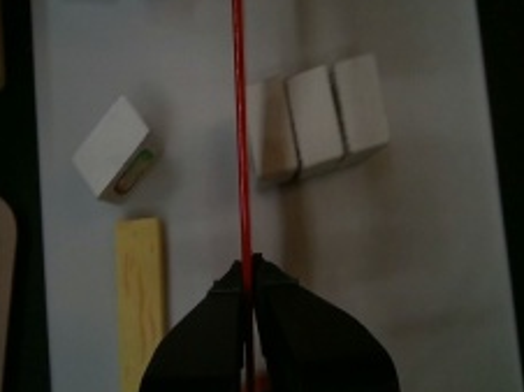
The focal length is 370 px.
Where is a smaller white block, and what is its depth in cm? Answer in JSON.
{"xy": [114, 154], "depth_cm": 18.9}
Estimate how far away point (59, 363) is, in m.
0.217
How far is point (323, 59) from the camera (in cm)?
22.4
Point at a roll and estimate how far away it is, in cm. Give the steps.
Position in the image: (314, 126)
Opposite edges: (292, 122), (336, 115)
Apparent size = √((336 - 292)² + (122 - 115)²) = 45 px
Actual size ≈ 2.2 cm
Distance = focal length × actual size / apparent size = 370 × 2.2 / 45 = 18.1 cm
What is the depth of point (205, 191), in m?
0.221
